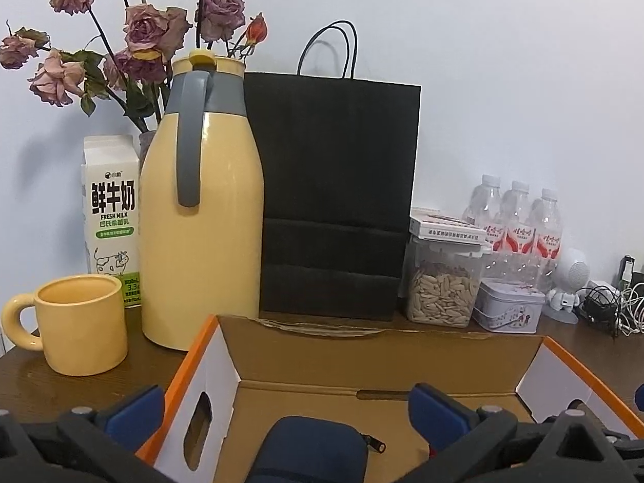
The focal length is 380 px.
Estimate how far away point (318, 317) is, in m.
0.531
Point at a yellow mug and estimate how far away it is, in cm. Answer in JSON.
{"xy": [79, 311], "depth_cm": 31.5}
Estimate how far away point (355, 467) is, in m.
0.223
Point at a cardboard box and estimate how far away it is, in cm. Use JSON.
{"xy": [248, 374], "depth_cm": 34.4}
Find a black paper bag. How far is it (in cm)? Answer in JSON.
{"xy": [336, 142], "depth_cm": 47.0}
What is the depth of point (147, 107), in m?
0.458
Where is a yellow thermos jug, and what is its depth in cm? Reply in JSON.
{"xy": [202, 179], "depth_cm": 34.4}
